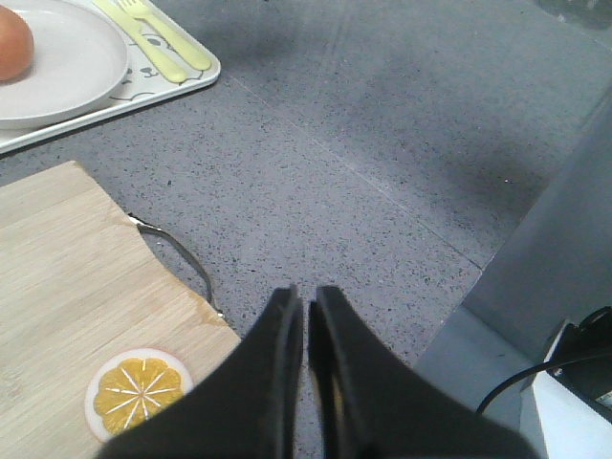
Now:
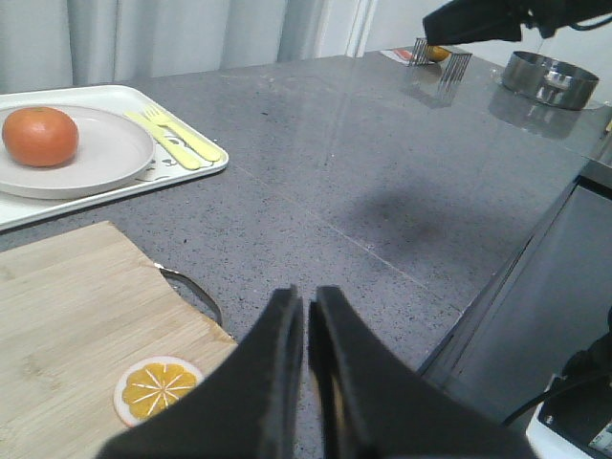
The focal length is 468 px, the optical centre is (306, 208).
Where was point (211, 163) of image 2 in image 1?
[200, 72]
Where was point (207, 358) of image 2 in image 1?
[194, 347]
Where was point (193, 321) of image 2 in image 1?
[178, 299]
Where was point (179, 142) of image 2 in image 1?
[160, 43]
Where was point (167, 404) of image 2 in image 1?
[147, 412]
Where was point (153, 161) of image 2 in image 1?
[129, 70]
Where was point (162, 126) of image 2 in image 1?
[139, 20]
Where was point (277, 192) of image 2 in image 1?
[278, 113]
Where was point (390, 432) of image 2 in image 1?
on the gripper
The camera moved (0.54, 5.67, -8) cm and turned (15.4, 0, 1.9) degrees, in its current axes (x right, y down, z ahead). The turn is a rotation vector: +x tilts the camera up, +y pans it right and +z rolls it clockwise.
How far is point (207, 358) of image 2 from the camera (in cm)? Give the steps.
Same point in image 1: (194, 347)
Lens distortion: small
Without the rotation = (194, 347) rotated by (-15.4, 0, -1.9) degrees = (187, 504)
Parallax in y = 504 - 358 = 146 px
Pixels from centre = 504 - 208 = 296 px
Depth = (focal length · move down - pixels from centre · move ahead) / parallax = (468 · 5.67 - 296 · (-8)) / 146 = (2653.56 - (-2368)) / 146 = 5021.56 / 146 = 34.4 cm
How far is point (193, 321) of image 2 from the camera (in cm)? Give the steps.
Same point in image 1: (178, 299)
Lens distortion: small
Without the rotation = (178, 299) rotated by (-15.4, 0, -1.9) degrees = (171, 445)
Parallax in y = 445 - 321 = 124 px
Pixels from centre = 445 - 208 = 237 px
Depth = (focal length · move down - pixels from centre · move ahead) / parallax = (468 · 5.67 - 237 · (-8)) / 124 = (2653.56 - (-1896)) / 124 = 4549.56 / 124 = 36.7 cm
